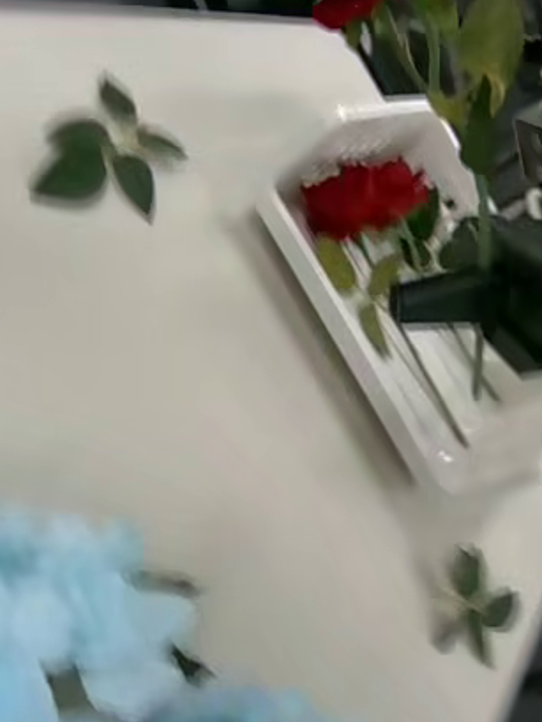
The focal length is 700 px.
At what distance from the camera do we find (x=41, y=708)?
25.8 centimetres

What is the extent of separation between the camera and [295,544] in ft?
1.72

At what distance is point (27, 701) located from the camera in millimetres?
256

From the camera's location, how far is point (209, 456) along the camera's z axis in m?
0.50

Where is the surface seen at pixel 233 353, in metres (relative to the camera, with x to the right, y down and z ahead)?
(-0.030, -0.005, 0.563)

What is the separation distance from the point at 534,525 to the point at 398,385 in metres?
0.27

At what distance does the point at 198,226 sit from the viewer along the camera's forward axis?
0.60 metres

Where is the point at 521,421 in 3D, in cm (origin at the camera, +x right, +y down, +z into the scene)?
(27.4, 6.6, 74.9)

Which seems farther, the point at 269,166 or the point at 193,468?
the point at 269,166

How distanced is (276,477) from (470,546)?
0.26 meters

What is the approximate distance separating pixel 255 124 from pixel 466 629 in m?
0.54

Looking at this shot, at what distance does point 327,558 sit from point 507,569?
278 millimetres

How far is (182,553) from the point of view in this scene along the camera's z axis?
0.45 metres

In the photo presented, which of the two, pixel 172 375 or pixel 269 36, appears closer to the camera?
pixel 172 375

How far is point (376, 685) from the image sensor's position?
52.0 cm

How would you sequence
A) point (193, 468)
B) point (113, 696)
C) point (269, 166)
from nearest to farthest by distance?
1. point (113, 696)
2. point (193, 468)
3. point (269, 166)

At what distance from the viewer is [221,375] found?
1.783 ft

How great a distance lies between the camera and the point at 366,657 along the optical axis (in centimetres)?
52.5

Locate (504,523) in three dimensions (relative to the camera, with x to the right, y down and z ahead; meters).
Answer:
(0.255, 0.179, 0.745)

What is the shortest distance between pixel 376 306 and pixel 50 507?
16.06 inches

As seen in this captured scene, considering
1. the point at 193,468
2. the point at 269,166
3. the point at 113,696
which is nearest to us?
the point at 113,696

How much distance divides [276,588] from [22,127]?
0.38 metres

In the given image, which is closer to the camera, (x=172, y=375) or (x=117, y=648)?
(x=117, y=648)
